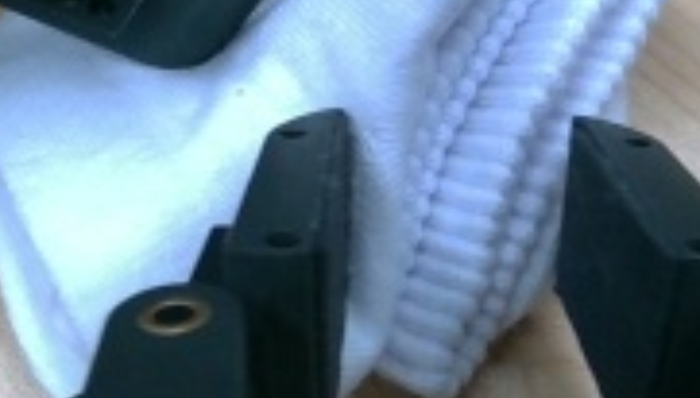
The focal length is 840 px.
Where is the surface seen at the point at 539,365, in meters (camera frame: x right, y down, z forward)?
(0.027, 0.023, 0.117)

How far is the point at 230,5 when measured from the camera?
0.341ft

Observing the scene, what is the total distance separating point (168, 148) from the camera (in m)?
0.107

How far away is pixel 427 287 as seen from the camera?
0.319ft

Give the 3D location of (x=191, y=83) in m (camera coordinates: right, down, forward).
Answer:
(-0.021, -0.015, 0.112)

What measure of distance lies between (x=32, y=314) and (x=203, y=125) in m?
0.036

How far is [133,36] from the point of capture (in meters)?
0.106

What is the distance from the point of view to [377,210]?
97 mm

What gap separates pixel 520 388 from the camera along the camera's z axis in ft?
0.382

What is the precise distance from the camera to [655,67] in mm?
134

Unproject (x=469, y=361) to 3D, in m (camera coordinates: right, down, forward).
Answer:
(0.015, 0.020, 0.104)

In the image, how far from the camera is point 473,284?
0.312 ft

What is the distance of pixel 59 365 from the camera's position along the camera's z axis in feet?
0.360
